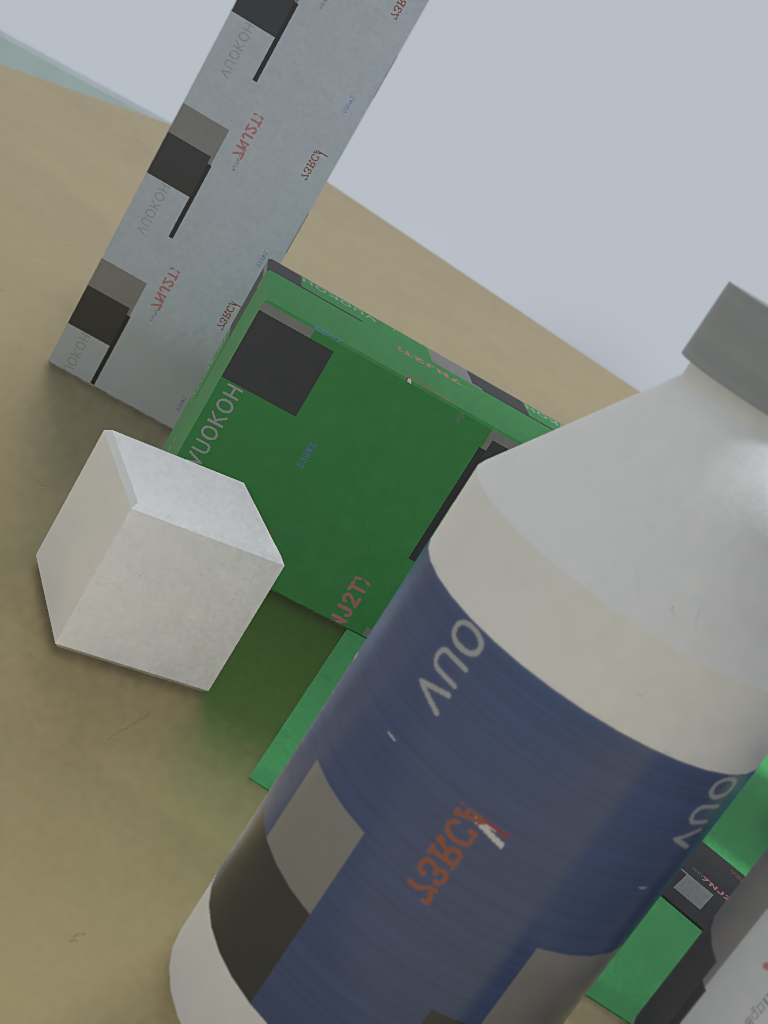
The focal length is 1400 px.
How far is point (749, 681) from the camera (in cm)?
20.2
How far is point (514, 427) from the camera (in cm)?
42.4
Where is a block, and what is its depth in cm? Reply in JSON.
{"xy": [155, 563], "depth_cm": 32.1}
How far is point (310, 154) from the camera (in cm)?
47.2
